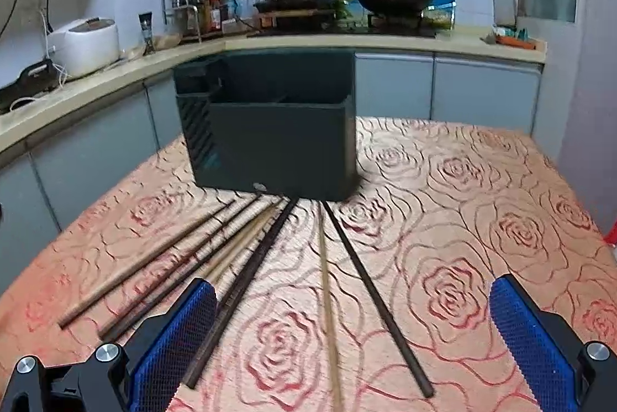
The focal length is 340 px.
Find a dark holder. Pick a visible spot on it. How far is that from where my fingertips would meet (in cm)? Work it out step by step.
Where the fingertips would meet: pixel (355, 281), depth ≈ 12.9 cm
Dark holder: pixel (268, 122), depth ≈ 35.3 cm
Ahead = object depth - fingertip depth = 35.3 - 12.9 = 22.4 cm
Right of the fingertips ≈ -9.2 cm
Down from the fingertips ≈ -10.6 cm
Distance = sqrt(ahead^2 + right^2 + down^2) = sqrt(22.4^2 + (-9.2)^2 + (-10.6)^2) = 26.4 cm
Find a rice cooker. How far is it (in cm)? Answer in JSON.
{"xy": [86, 45], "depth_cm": 82.0}
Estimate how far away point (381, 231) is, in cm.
34.3
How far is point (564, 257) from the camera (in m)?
0.293
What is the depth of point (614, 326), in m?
0.210
